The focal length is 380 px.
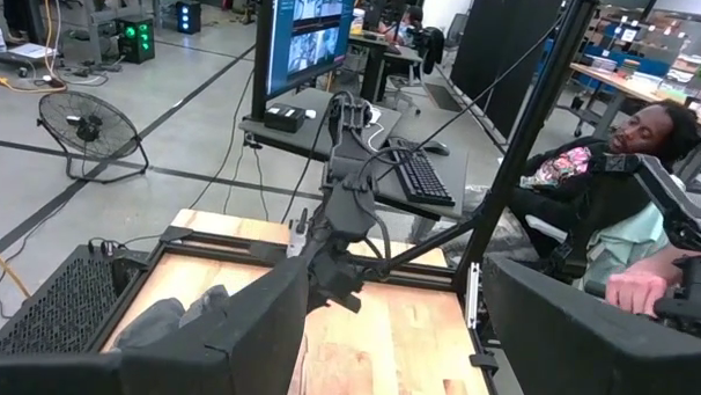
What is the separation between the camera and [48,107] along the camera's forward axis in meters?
2.332

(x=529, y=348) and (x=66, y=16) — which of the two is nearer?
(x=529, y=348)

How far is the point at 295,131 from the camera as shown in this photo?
127.2 centimetres

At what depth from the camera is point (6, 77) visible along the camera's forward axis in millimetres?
3590

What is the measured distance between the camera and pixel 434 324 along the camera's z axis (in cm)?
85.1

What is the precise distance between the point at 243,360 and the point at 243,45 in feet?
22.259

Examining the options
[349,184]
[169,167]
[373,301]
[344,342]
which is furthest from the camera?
[169,167]

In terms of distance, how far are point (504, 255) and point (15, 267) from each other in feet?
7.614

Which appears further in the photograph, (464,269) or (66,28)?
(66,28)

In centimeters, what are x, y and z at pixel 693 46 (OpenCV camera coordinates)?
(380.3, -166.7, 408.5)

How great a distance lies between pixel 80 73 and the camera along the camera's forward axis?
159.60 inches

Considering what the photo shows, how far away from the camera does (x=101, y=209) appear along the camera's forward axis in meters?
2.308

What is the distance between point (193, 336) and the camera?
0.206ft

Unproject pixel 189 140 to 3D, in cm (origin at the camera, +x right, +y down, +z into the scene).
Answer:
(-140.0, -49.1, 326.7)

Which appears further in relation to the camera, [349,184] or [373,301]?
[373,301]

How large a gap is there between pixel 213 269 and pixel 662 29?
19.081 ft

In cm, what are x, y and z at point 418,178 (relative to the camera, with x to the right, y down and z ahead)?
(23.0, -6.2, 127.2)

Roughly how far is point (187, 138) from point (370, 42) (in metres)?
1.805

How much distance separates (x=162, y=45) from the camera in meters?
5.550

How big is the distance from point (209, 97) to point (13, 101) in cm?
166.9

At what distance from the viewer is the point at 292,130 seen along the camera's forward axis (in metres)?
1.265

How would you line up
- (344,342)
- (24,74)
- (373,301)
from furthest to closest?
(24,74)
(373,301)
(344,342)

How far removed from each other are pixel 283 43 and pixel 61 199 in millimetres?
2017
